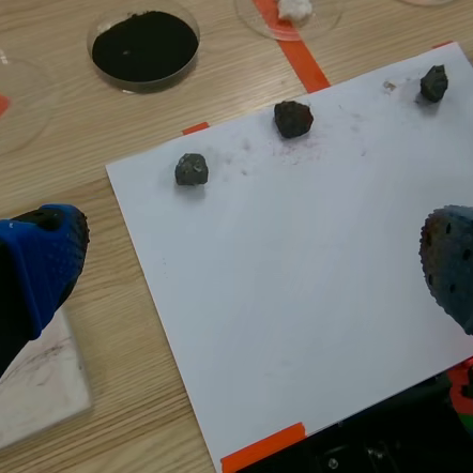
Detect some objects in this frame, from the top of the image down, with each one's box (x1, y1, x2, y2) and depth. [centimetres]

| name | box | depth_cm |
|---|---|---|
| black powder | [92, 11, 199, 82] | 33.7 |
| dark gray rock | [421, 65, 448, 103] | 30.9 |
| dark gray rock | [274, 101, 314, 139] | 29.9 |
| dark gray rock | [174, 153, 209, 186] | 27.8 |

